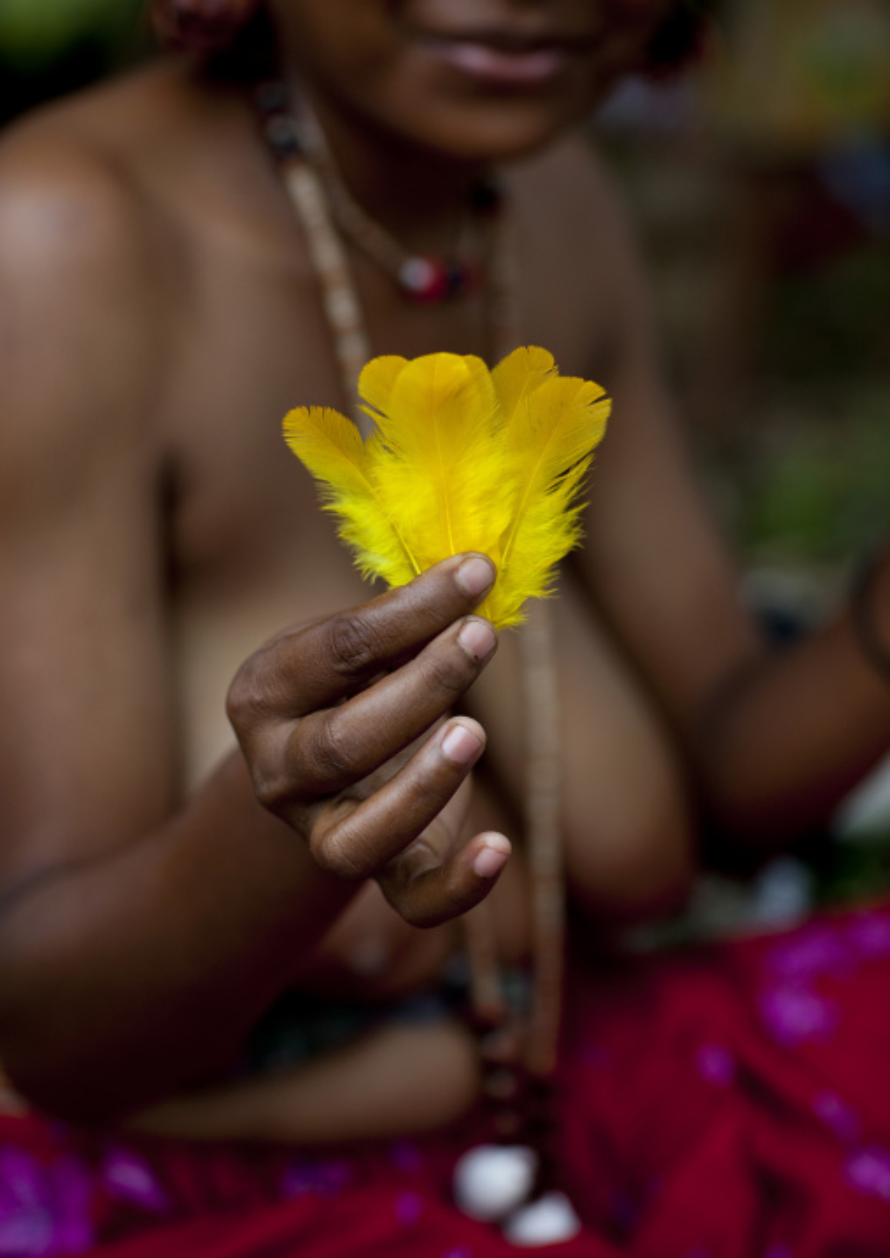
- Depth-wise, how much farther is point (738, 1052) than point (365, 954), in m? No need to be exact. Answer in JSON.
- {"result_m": 0.12}
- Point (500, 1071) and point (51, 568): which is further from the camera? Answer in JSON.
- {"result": "point (500, 1071)"}
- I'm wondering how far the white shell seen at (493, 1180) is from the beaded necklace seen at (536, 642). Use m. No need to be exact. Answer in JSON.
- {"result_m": 0.21}
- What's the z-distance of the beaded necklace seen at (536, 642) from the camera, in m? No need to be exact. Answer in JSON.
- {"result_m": 0.79}
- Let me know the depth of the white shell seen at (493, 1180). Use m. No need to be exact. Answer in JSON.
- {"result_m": 0.74}
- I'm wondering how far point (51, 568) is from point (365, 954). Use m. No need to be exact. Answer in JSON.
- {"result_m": 0.19}
